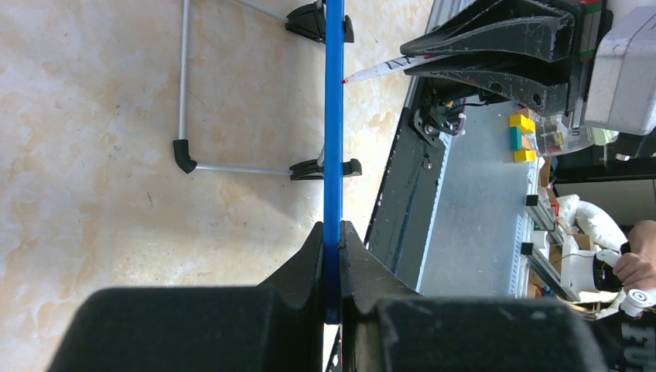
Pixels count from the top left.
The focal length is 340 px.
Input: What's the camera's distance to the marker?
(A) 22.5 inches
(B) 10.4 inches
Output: (B) 10.4 inches
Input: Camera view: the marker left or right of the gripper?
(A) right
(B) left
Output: (A) right
